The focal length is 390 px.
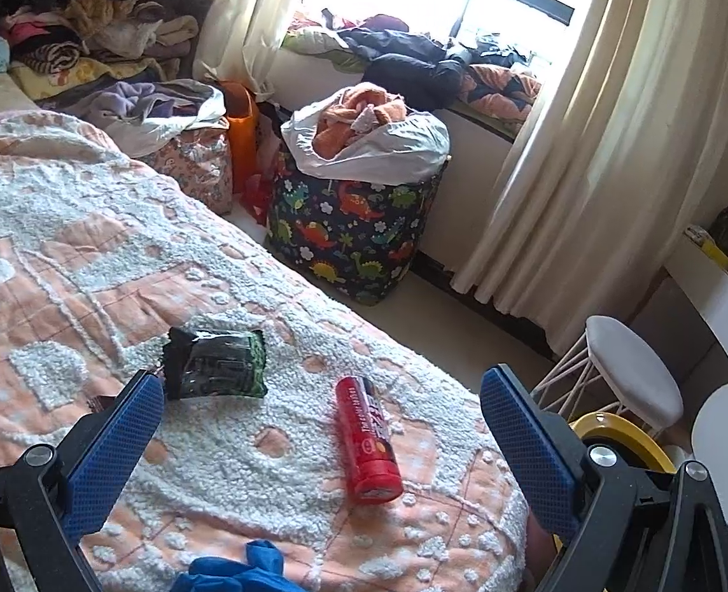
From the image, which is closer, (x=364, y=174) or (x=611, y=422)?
(x=611, y=422)

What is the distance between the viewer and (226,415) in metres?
0.237

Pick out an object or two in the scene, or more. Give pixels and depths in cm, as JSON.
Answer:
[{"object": "red tube", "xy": [366, 449], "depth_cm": 23.4}, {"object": "dinosaur-print laundry bag", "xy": [356, 225], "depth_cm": 111.0}, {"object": "floral bag", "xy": [195, 162], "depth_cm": 113.9}, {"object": "white stool", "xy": [629, 365], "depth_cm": 72.2}, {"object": "dark green wrapper", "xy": [214, 362], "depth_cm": 23.2}]

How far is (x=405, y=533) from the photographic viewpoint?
21.9cm

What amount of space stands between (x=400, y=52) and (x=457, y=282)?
88.3cm

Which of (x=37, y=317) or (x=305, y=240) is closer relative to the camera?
(x=37, y=317)

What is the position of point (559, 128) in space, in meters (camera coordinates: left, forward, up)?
(-0.618, 1.025, 0.495)

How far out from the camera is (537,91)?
3.752 ft

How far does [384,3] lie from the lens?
69.09 inches

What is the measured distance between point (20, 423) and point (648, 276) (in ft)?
5.084

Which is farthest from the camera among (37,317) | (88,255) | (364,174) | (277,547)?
(364,174)

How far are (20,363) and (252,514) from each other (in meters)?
0.177

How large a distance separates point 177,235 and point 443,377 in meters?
0.292

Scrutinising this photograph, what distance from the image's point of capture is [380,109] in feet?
3.282

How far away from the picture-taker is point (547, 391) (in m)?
0.909

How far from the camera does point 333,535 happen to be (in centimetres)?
20.4

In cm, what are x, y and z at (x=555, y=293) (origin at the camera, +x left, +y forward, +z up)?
(-69.9, 130.9, -0.2)

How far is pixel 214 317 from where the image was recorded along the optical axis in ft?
0.934
